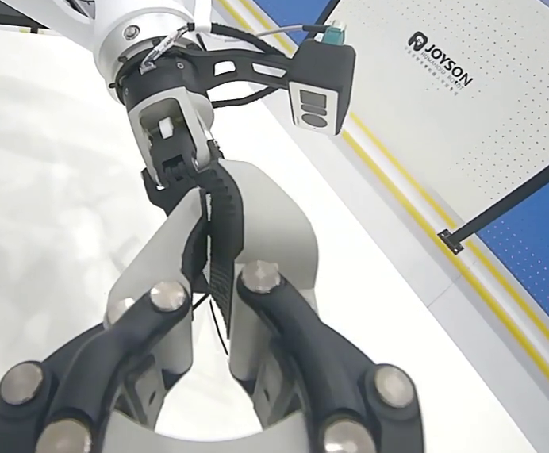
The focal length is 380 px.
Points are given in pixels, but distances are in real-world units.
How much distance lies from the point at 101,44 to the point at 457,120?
5.376 ft

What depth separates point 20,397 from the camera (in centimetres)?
6.4

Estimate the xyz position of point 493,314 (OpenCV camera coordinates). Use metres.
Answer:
(0.984, 0.400, 1.944)

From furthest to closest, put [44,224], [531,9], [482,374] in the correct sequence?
1. [482,374]
2. [531,9]
3. [44,224]

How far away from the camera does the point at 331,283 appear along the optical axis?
1.592ft

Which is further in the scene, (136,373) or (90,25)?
(90,25)

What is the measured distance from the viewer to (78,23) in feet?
0.729

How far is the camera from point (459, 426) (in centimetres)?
48.3

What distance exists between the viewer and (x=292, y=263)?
0.317 ft

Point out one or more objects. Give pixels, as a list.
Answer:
- strap [219,326]

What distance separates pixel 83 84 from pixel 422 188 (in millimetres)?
1596

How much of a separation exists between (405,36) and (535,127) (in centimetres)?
59.9

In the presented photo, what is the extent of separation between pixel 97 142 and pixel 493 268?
6.116 feet

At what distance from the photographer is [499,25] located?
4.624 ft

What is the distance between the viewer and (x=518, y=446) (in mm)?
525

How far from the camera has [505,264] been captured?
181.6 centimetres

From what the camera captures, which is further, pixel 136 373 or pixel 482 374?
pixel 482 374

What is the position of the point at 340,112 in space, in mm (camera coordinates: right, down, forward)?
(40, -69, 239)
